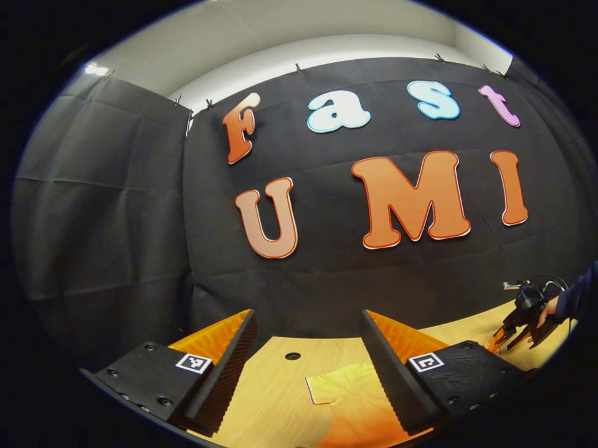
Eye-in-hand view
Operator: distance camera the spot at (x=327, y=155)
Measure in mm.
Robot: 753mm
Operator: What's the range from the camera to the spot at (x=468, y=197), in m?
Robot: 0.485m
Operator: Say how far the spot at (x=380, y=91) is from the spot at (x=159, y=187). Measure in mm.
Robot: 1247mm
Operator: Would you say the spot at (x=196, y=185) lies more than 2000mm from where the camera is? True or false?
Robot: False
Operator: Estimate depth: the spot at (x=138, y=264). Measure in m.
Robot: 0.684m
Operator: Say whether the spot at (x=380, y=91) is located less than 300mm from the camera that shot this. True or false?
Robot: False
